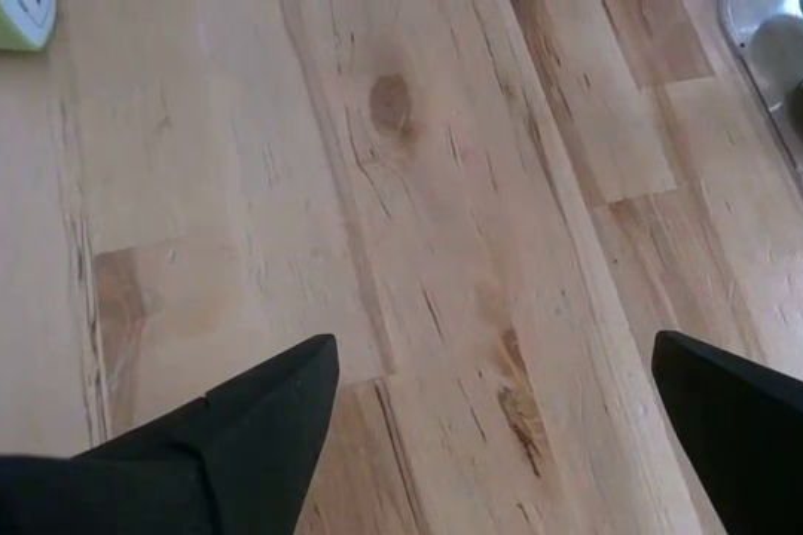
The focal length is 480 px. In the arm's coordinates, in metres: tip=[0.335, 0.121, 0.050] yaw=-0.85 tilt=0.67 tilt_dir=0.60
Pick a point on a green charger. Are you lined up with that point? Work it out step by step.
Green charger: pixel (12, 21)
Where the gripper would land, going straight down: (473, 372)
Gap right in the image ≈ -0.155 m
Gap up in the image ≈ 0.108 m
Image right, in the arm's axes = (cos(yaw), sin(yaw)) = (cos(-0.85), sin(-0.85)) = (0.660, -0.751)
Image up, in the arm's axes = (-sin(yaw), cos(yaw)) = (0.751, 0.660)
Move = gap right * image right + gap up * image up = -0.155 * (0.660, -0.751) + 0.108 * (0.751, 0.660) = (-0.021, 0.188) m
Goal = tip + move = (0.335, 0.121) + (-0.021, 0.188) = (0.314, 0.309) m
Length of the move = sqrt((-0.021)^2 + 0.188^2) = 0.189 m
Lined up (within 0.02 m)? 0.189 >= 0.02, so no
